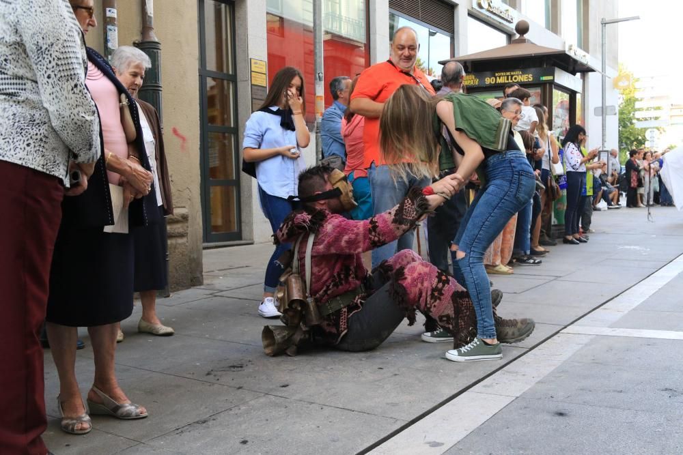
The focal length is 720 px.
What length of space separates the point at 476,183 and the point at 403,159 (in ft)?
6.37

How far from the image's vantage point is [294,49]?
1180 cm

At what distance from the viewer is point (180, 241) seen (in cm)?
643

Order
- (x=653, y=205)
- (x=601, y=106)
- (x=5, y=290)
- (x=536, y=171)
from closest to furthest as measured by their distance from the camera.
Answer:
(x=5, y=290), (x=536, y=171), (x=653, y=205), (x=601, y=106)

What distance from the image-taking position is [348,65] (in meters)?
13.6

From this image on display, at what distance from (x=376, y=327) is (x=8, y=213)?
7.55ft

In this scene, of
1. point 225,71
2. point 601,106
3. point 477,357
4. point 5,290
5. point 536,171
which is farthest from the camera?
point 601,106

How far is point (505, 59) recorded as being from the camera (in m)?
10.5

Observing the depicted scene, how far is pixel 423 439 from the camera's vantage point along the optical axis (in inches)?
113

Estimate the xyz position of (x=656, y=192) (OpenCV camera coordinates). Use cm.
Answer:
(984, -111, 2261)

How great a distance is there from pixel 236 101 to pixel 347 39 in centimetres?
373

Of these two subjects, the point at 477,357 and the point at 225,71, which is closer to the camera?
the point at 477,357

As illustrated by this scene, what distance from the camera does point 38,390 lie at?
7.73ft

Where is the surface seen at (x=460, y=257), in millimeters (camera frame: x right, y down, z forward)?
(663, 167, 4016)

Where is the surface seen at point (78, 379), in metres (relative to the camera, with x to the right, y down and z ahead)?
(-1.37, 0.80, 3.78)

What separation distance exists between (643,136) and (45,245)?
61.8 metres

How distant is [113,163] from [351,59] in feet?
36.7

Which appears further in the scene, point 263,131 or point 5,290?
point 263,131

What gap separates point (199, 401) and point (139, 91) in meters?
3.25

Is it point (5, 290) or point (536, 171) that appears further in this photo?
point (536, 171)

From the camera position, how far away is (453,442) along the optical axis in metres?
2.84

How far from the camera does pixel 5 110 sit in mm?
2297

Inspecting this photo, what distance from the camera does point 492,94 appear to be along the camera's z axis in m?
10.5
